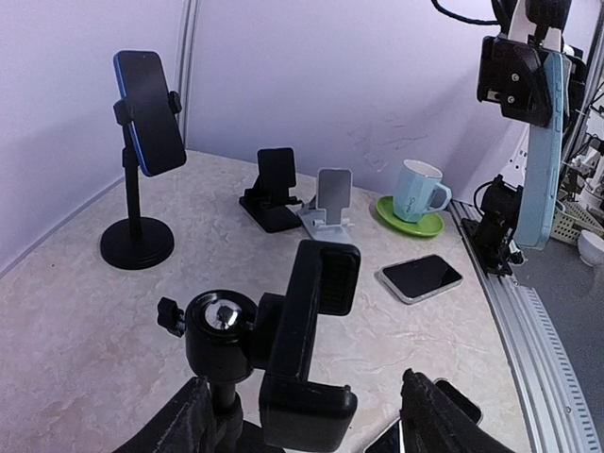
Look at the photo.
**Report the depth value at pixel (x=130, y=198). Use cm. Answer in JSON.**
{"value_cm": 40.4}

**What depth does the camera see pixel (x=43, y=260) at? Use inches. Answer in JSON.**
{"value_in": 14.7}

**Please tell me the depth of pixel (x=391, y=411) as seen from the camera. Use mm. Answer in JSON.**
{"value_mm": 302}

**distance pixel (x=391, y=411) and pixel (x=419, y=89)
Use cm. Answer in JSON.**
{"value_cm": 68.1}

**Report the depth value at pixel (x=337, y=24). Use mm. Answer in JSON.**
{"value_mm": 662}

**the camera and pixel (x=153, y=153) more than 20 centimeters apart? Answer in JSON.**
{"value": true}

